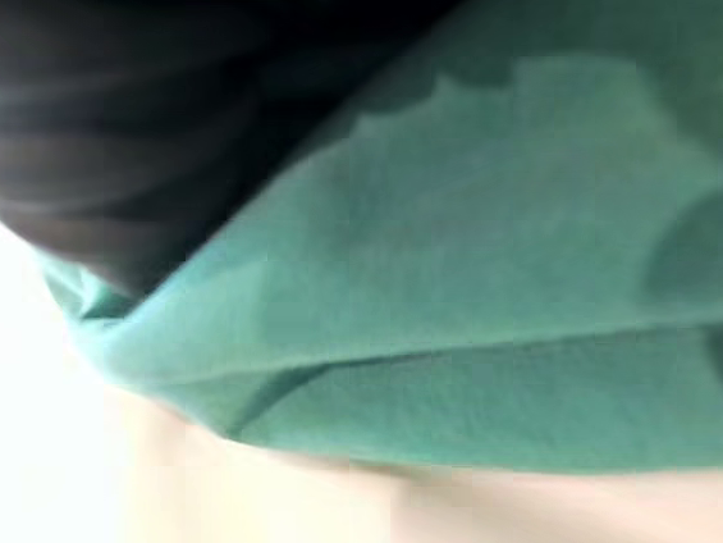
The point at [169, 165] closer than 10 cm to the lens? yes
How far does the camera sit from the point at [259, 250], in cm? 7.1 cm
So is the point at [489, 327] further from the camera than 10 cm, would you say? no
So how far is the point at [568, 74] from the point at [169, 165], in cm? 6.8 cm
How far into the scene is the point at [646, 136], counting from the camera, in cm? 5.9 cm
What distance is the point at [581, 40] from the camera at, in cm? 6.9 cm
